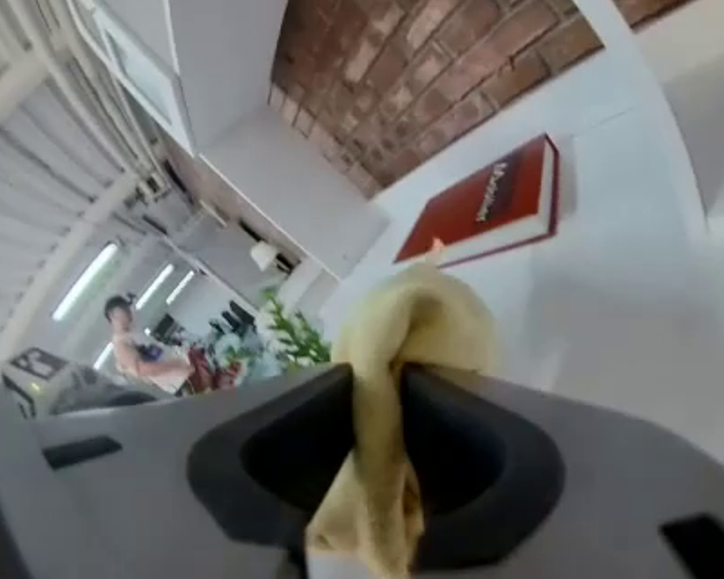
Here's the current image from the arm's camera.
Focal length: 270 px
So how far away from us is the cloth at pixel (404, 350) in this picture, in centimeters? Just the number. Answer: 11.1
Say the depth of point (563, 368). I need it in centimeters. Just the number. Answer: 16.8
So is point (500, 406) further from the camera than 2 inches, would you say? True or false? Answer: True
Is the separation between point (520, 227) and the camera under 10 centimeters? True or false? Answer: False
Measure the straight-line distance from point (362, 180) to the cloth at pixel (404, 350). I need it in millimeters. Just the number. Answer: 826
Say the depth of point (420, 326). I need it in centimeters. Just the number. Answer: 11.0
